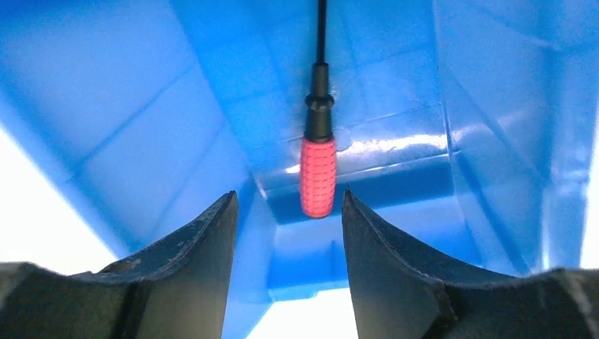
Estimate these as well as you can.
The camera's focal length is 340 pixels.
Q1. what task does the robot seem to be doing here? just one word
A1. picking

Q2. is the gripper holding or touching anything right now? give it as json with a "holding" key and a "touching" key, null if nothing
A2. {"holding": null, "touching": null}

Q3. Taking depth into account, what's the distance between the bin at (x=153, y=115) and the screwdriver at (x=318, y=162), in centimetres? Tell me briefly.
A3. Straight line: 9.2 centimeters.

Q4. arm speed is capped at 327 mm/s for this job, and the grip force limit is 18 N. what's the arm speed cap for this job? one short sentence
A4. the arm speed is capped at 327 mm/s.

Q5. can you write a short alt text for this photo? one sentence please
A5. a thin tool with a red and black handle lies in a blue plastic bin.

